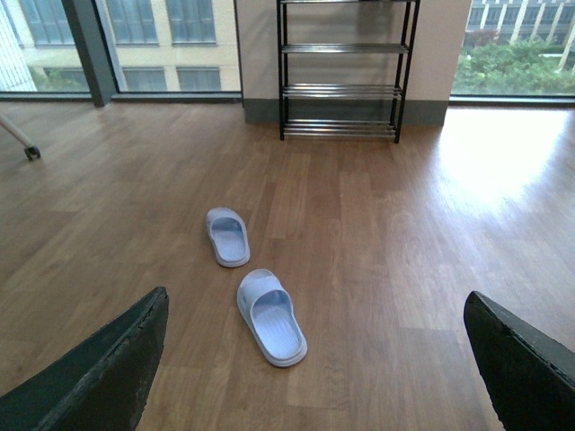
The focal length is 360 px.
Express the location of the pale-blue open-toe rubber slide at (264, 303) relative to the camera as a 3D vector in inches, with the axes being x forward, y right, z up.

(29.9, -1.9, -7.0)

